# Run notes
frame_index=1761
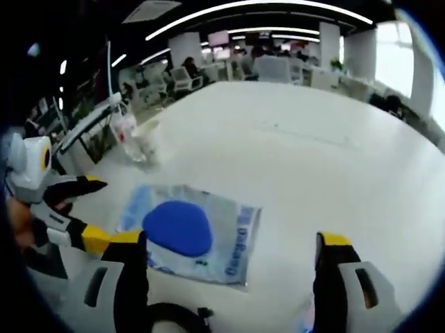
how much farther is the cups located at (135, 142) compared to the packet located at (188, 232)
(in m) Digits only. 0.089
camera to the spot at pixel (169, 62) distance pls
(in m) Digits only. 3.573
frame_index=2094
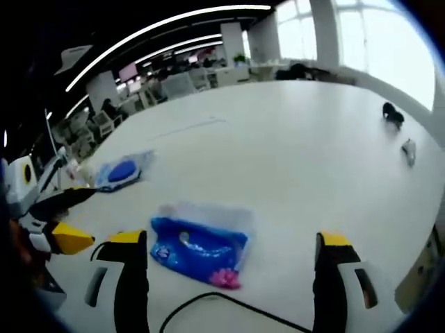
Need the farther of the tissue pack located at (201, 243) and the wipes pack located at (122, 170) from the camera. wipes pack
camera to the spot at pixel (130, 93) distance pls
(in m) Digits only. 2.552
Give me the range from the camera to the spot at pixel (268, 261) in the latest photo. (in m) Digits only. 0.151
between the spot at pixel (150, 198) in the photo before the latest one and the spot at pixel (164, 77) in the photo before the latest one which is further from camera spot at pixel (164, 77) in the photo before the latest one
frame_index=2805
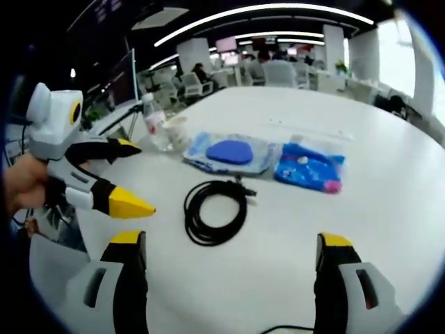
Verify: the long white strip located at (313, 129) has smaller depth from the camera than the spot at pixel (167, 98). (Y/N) Y
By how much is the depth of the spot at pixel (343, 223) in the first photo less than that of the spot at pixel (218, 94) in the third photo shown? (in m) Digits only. 0.703
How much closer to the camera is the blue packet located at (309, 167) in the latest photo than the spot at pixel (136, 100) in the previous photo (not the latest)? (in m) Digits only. 2.582
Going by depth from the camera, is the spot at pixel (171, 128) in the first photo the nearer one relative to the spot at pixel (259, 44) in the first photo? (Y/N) Y
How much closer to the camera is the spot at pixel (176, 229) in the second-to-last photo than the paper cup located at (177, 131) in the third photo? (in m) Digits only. 0.170
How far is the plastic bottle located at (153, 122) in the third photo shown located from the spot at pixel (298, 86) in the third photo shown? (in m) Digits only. 2.003
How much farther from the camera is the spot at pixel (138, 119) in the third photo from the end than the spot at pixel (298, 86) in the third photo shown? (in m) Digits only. 1.277
